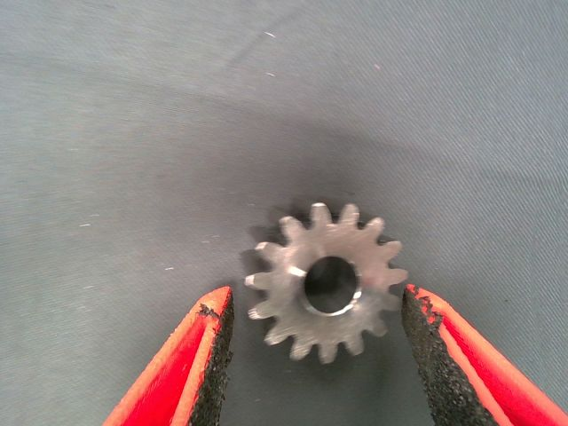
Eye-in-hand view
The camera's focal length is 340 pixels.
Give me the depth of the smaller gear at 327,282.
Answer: Around 9.2 cm.
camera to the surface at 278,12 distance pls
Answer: Around 10.6 cm.
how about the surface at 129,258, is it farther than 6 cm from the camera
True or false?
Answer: True.
